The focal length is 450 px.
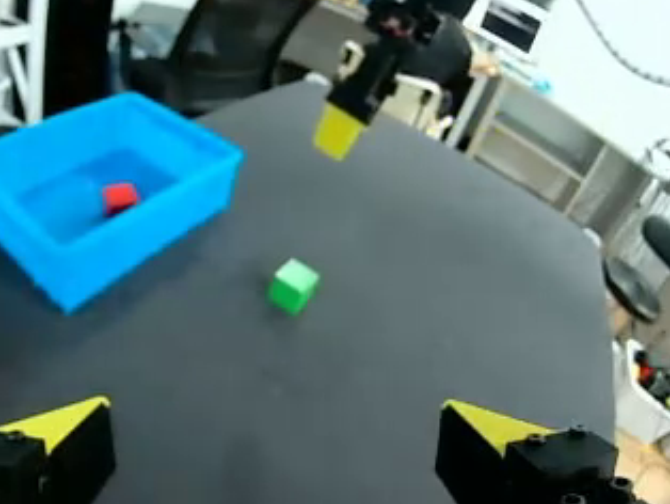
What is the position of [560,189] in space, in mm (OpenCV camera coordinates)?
(1592, -424, 2867)

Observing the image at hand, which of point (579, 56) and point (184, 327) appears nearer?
point (184, 327)

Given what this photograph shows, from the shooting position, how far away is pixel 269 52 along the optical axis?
4.701 feet

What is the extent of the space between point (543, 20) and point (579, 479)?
3.000 metres

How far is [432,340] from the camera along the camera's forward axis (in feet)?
1.436

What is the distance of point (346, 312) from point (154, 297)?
177 mm

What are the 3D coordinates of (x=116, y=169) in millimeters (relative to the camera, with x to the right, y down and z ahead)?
(-240, -91, 451)

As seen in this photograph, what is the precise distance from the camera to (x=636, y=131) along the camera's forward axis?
2.454m

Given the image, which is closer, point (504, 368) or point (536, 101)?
point (504, 368)

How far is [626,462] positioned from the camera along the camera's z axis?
4.573ft

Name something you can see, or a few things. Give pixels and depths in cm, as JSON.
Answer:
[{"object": "green cube", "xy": [297, 282], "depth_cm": 39.0}, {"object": "box", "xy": [88, 278], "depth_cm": 31.1}]

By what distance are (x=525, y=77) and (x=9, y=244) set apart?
267.2 cm

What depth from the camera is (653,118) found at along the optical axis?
7.768ft

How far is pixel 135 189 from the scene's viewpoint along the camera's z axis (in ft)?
1.452

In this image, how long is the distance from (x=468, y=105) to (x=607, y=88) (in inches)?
44.01

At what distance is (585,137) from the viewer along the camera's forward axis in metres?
2.621

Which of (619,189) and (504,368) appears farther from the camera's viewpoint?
(619,189)

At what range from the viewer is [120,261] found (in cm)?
34.1
